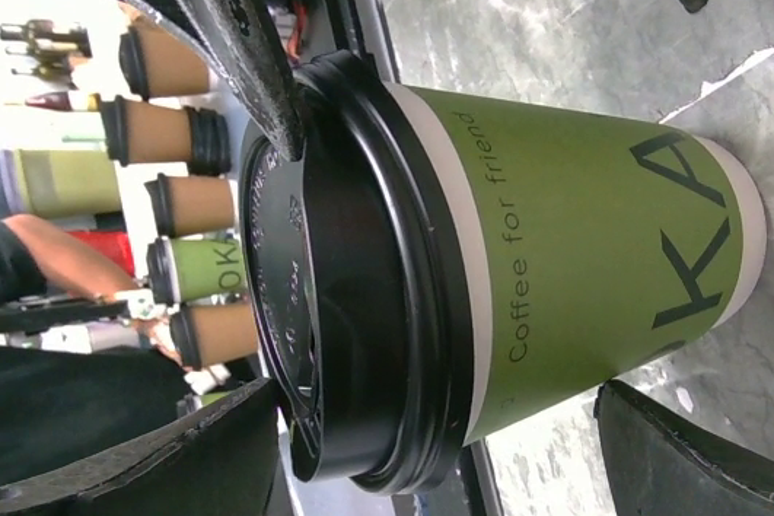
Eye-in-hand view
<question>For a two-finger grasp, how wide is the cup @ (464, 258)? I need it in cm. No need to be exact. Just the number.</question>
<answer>8</answer>
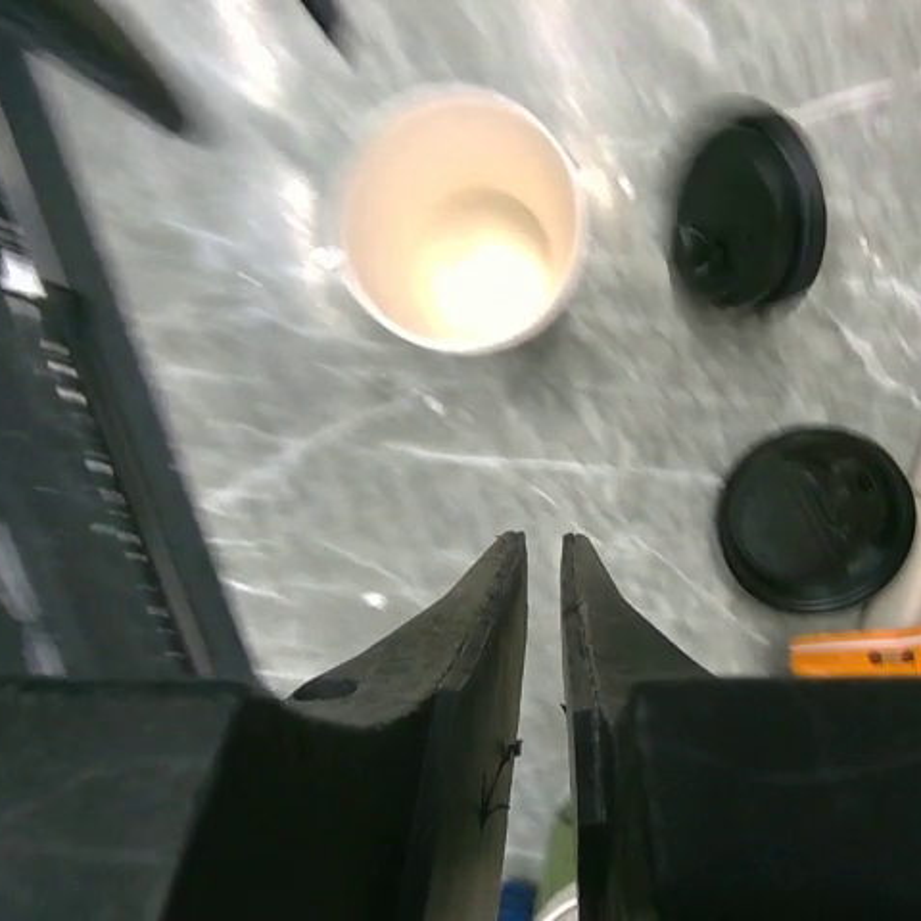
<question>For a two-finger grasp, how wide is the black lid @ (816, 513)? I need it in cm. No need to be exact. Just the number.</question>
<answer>9</answer>
